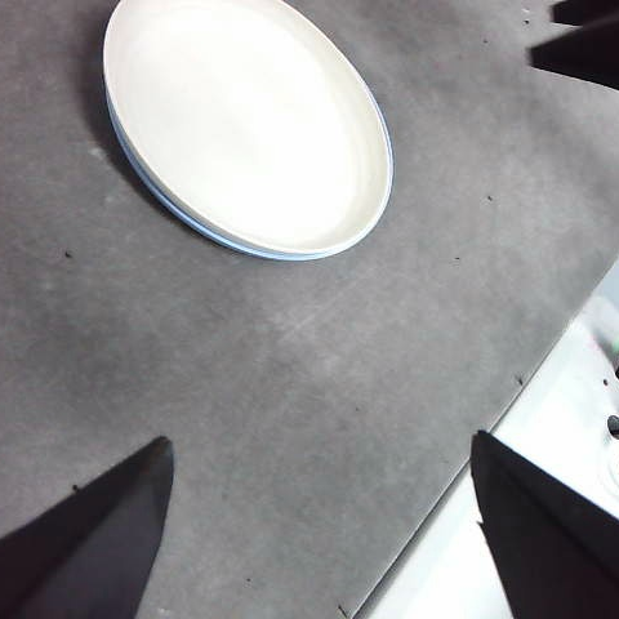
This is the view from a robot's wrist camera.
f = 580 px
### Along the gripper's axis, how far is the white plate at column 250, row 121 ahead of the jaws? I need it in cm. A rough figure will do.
About 32 cm, forward only.

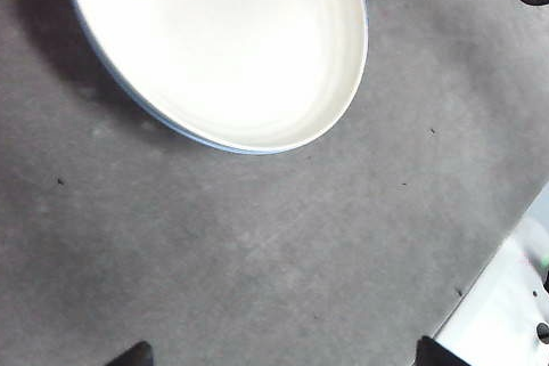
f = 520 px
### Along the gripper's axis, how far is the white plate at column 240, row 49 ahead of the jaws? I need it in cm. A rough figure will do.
About 30 cm, forward only.

